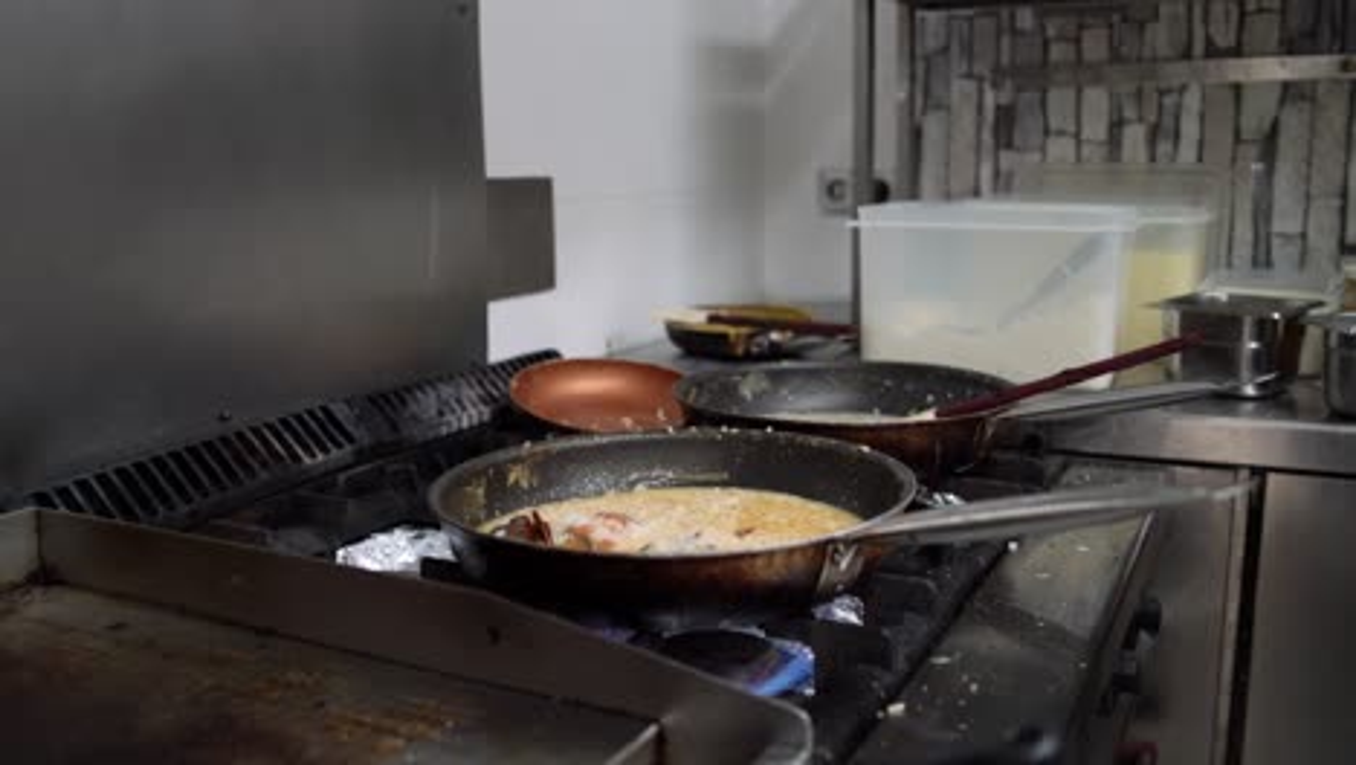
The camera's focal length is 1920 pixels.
Query: Estimate how far from the lens the food in pan near 673,523 is. Give it in meters. A rough figure will do. Number only.
Result: 1.3
Query: Estimate how far from the lens the skillet with food near 696,557 is. Give it in meters. A rough figure will do. Number only.
Result: 1.1
Query: Estimate how far from the lens the plastic storage container near 992,285 is. Give it in meters. A rough figure will do. Number only.
Result: 1.7
Query: Estimate how far from the lens the container lid near 998,215 is. Give it in meters. A rough figure will do. Number only.
Result: 1.7
Query: Estimate how far from the lens the copper frying pan near 598,395 is. Give it in meters. A rough figure will do. Number only.
Result: 1.6
Query: Estimate how far from the lens pixel 925,140 is. Give it in meters. A rough figure will do. Number only.
Result: 2.2
Query: How far does the container lid near 998,215 sit from the copper frying pan near 598,395? Give it in meters. A rough figure will do. Number only.
Result: 0.4
Query: Of the two, pixel 97,534 and pixel 627,265, which is closest to the camera?
Result: pixel 97,534
